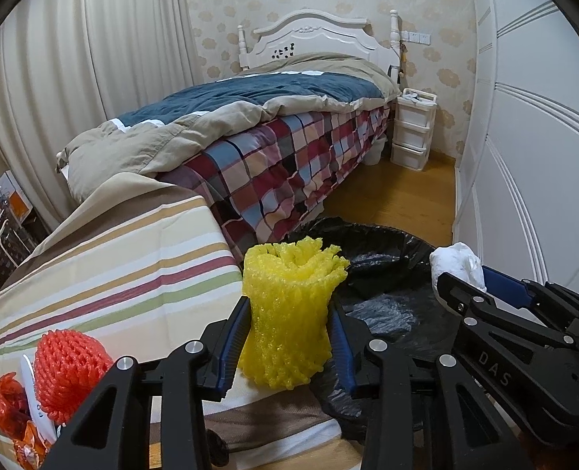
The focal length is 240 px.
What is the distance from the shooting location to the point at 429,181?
4.748ft

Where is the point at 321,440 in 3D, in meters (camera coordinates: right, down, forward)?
(0.018, 0.110, 0.092)

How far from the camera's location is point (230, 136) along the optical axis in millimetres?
487

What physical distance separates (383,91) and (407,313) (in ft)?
4.477

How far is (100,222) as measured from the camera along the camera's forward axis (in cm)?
25.4

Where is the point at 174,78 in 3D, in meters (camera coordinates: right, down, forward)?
(-1.057, -1.460, 1.677)

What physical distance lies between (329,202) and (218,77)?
1990 millimetres

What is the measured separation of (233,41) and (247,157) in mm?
2322

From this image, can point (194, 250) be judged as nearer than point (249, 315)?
No

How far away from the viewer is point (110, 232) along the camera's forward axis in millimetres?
243

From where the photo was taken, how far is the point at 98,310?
16.2 centimetres

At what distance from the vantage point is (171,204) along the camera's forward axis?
10.74 inches

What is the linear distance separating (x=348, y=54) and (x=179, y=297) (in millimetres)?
1917

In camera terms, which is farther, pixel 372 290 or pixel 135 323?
pixel 372 290

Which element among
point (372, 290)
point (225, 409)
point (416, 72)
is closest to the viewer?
point (225, 409)

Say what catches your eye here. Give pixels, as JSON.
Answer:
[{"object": "yellow foam net", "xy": [291, 316]}]

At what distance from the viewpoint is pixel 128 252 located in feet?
0.708

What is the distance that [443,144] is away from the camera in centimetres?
157.1
